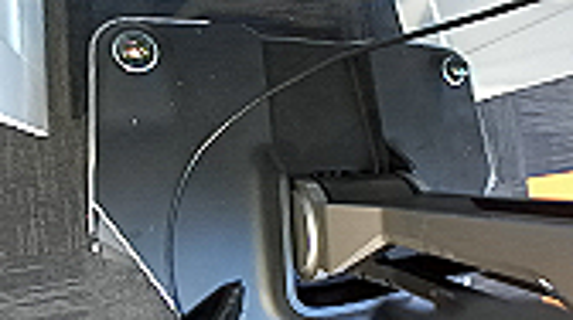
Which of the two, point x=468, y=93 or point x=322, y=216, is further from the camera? point x=468, y=93
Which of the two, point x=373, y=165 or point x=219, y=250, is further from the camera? point x=373, y=165
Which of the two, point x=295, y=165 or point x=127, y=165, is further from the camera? point x=295, y=165
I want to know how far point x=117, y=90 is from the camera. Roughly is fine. ~0.38 m
